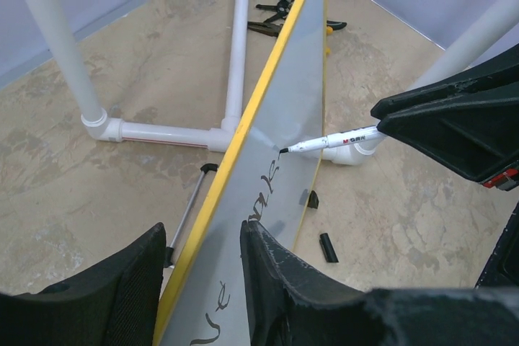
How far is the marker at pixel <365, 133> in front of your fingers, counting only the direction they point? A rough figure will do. 8 cm forward.
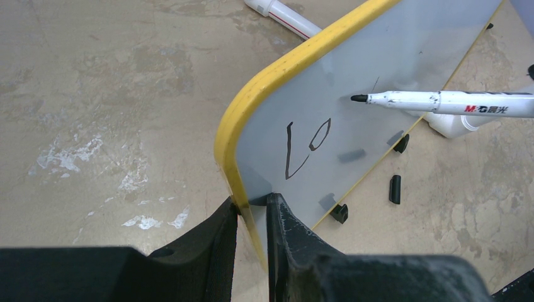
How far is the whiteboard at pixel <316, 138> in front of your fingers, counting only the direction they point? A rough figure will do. 2 cm forward.
